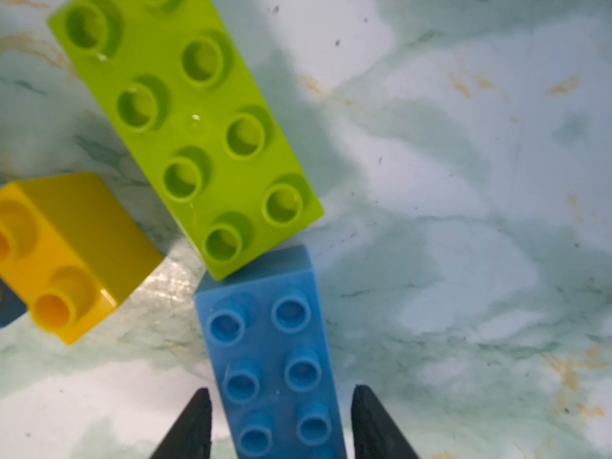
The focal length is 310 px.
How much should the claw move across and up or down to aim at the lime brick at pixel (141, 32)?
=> 2.8 cm left and 9.3 cm up
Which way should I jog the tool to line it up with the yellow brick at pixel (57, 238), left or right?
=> Left
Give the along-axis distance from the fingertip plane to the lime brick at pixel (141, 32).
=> 1.2 cm
